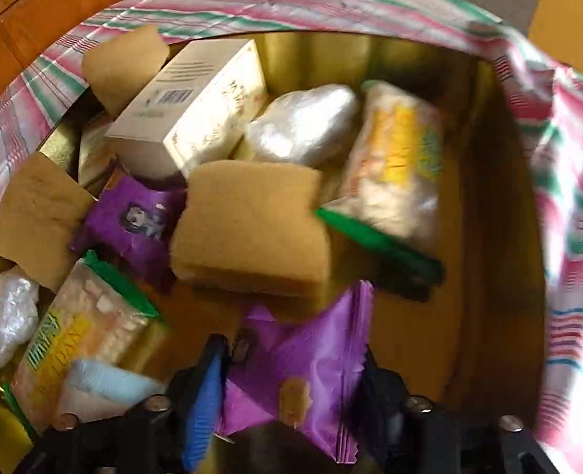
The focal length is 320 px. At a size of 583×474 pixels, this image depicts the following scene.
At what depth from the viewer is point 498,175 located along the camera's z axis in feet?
0.438

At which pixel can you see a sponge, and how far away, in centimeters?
(252,232), 12.6 centimeters

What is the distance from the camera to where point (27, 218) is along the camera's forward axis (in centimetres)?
11.8

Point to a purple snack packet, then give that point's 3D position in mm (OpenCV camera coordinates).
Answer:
[301,373], at (3, 42, 93)

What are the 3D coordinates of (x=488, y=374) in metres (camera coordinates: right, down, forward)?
(0.081, 0.054, 0.104)

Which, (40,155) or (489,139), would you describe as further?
(489,139)

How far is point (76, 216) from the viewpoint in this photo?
145mm

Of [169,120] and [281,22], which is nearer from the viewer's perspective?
[169,120]

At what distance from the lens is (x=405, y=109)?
151 mm

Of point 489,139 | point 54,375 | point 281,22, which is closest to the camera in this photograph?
point 54,375

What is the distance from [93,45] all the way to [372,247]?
0.548m

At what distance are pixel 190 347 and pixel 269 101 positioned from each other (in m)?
0.169

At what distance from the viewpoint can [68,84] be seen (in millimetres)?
321

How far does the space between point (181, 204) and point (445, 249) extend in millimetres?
135

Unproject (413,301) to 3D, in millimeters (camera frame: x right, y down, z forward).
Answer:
(56, 29, 138)

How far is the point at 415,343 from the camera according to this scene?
0.424 ft

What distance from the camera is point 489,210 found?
0.462 ft

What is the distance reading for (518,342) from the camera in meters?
0.090

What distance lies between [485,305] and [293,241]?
3.69 inches
